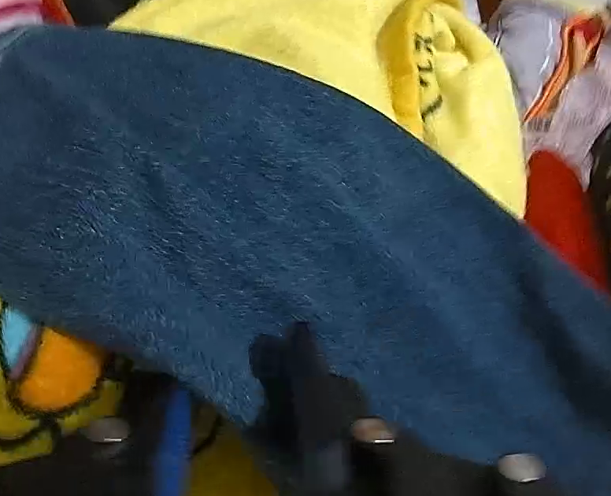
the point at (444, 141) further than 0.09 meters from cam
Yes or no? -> yes
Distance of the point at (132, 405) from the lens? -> ~0.086 meters
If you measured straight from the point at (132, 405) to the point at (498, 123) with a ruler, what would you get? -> ~0.229 meters
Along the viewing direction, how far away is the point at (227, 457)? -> ~0.117 meters
